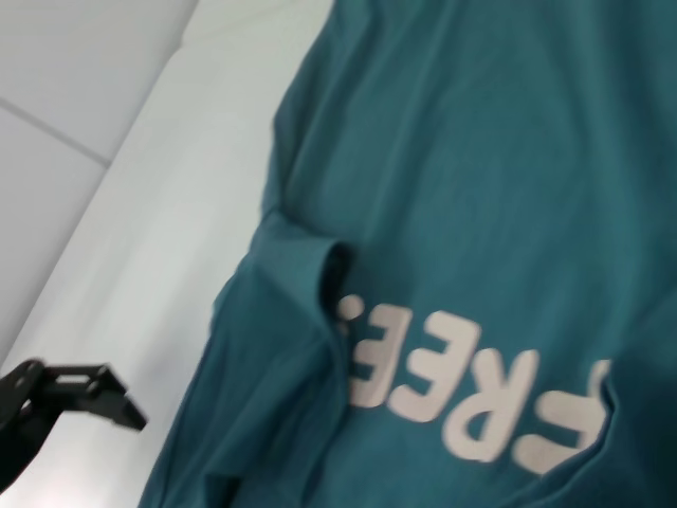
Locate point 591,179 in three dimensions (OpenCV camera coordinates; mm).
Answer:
(108, -34, 283)

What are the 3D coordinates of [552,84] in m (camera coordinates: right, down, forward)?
(0.106, -0.087, 0.327)

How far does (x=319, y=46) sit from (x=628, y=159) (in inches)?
12.34

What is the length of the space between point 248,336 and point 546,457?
0.698 feet

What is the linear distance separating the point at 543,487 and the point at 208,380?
240 mm

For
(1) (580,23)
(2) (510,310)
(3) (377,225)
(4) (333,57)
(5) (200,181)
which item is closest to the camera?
(2) (510,310)

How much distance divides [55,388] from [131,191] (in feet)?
1.299

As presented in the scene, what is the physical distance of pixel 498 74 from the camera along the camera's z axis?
0.361m

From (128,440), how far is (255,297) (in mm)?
169

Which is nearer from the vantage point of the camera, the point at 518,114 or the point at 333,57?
the point at 518,114

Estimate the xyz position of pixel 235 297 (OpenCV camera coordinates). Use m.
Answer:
(-0.071, 0.027, 0.418)

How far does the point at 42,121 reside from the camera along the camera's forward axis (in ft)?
2.553

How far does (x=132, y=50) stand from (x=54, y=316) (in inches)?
14.05

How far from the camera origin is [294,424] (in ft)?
1.086

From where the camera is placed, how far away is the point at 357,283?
0.360m

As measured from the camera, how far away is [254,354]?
39.1 centimetres

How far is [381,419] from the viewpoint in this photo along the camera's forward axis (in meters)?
0.303

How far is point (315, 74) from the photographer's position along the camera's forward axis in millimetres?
505

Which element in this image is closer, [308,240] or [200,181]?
[308,240]

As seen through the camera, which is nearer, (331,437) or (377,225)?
(331,437)

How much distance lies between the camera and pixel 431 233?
0.340 m

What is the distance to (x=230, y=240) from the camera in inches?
19.95

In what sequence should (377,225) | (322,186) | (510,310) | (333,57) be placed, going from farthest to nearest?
(333,57) > (322,186) > (377,225) > (510,310)
